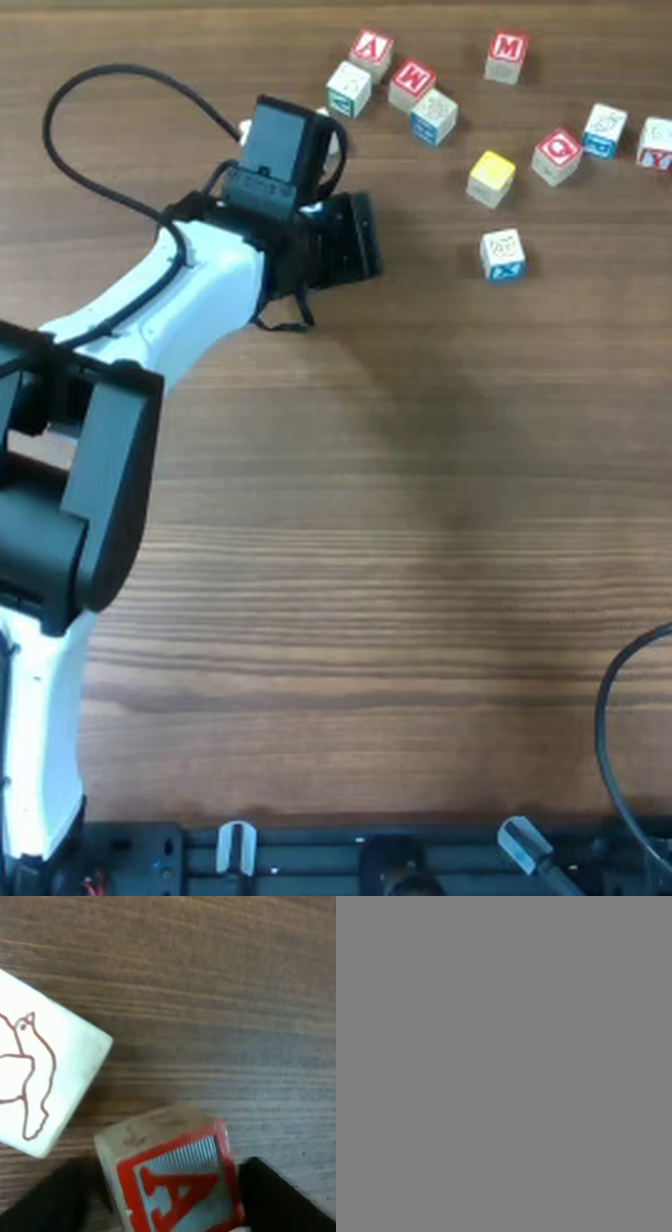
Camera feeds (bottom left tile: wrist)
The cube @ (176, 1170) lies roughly 2.1 cm from the fingertips.
